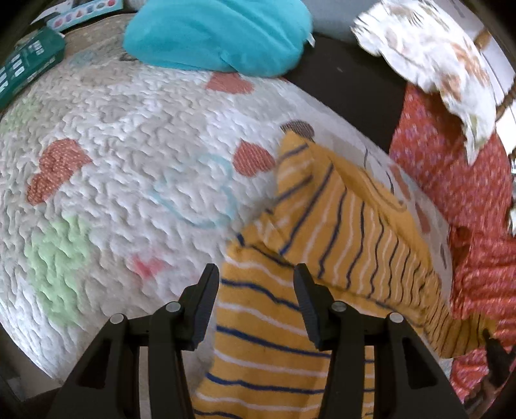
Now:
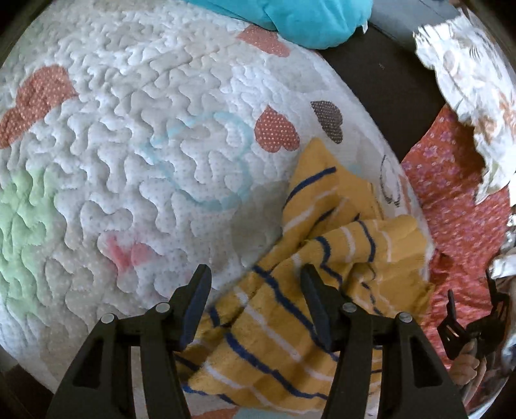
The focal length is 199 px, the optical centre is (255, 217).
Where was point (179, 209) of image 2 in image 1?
[182, 231]
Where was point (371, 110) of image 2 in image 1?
[344, 114]
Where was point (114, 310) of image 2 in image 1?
[140, 310]
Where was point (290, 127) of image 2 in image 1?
[264, 152]
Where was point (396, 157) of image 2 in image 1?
[382, 149]
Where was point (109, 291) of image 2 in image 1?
[136, 296]
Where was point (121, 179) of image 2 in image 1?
[137, 216]
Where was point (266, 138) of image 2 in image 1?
[244, 166]
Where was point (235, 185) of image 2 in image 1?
[224, 207]
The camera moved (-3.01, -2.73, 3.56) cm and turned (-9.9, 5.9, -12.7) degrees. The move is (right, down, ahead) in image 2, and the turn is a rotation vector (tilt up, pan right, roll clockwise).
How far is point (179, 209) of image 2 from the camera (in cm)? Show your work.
Match in image 1: (182, 231)
Lens distortion: small
Corrected for the turn = (182, 231) rotated by (9.9, -5.9, 12.7) degrees = (160, 177)
Disparity in y = 177 − 209 = -32 px
Pixels from centre = 177 − 217 = -40 px
Depth = (focal length × move down − pixels from centre × move ahead) / disparity = (199 × (-2.73) − (-40) × 3.56) / (-32) = (-543.27 − (-142.4)) / (-32) = -400.87 / (-32) = 12.5 cm
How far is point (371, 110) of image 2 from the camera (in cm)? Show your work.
Match in image 1: (344, 114)
Lens distortion: too large to triangulate
Depth by eye ≈ 36.8 cm
